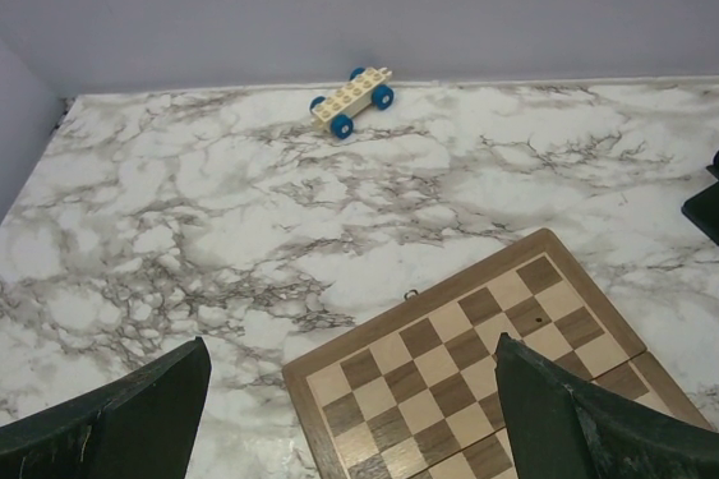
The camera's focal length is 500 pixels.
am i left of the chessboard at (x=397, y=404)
Yes
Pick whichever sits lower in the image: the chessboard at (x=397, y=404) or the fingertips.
The chessboard at (x=397, y=404)
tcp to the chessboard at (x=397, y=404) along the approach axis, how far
Approx. 4.7 inches
